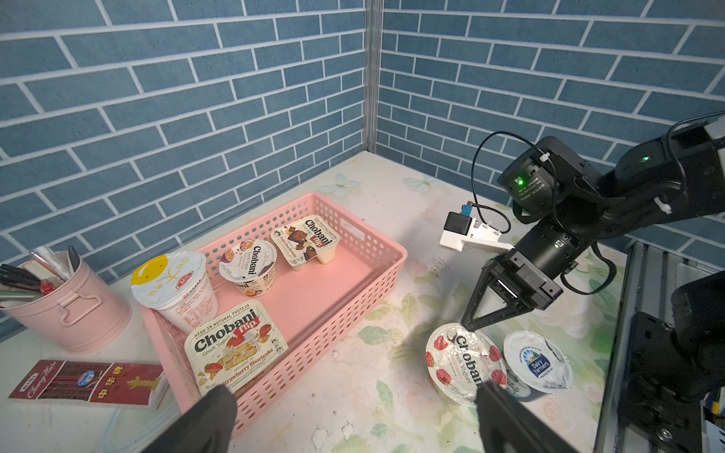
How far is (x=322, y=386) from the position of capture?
0.347m

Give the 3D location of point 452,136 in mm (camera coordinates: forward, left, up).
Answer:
(694, -269, 271)

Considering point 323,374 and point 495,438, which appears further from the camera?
point 323,374

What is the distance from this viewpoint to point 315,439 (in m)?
0.307

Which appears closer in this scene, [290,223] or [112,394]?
[112,394]

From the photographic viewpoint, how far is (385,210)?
0.624 meters

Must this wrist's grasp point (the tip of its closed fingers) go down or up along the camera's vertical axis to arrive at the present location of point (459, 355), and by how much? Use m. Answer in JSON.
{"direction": "down", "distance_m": 0.086}

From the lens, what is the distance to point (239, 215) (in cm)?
64.3

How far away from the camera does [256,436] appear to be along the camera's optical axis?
0.308 metres

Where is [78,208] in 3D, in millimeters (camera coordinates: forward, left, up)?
(419, 457, 55)

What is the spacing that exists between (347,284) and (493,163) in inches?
19.79

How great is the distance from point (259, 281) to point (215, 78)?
1.216 feet

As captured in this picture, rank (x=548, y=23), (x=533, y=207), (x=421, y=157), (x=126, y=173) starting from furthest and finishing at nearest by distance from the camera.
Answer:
1. (x=421, y=157)
2. (x=548, y=23)
3. (x=126, y=173)
4. (x=533, y=207)

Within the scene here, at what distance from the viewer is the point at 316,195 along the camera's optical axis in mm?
518

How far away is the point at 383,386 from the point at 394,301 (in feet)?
0.427

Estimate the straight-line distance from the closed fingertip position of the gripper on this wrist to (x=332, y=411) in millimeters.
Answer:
279

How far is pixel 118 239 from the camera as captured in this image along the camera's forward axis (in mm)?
478

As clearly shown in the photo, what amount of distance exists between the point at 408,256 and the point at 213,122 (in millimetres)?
465

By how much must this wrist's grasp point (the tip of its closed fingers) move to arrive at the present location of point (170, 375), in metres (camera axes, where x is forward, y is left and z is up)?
(0.185, 0.203, -0.086)

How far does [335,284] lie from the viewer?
18.10 inches

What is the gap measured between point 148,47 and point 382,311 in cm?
54.0

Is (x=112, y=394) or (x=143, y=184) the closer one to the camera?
(x=112, y=394)

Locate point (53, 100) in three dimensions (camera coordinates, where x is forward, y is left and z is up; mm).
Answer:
(353, 419, 187)

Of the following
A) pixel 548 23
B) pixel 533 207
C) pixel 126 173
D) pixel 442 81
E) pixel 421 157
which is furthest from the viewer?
pixel 421 157

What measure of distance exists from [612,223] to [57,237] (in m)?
0.772

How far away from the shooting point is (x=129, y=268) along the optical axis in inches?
20.19

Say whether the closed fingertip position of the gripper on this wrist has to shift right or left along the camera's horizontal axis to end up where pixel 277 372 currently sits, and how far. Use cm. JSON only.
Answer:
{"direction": "left", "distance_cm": 8.8}
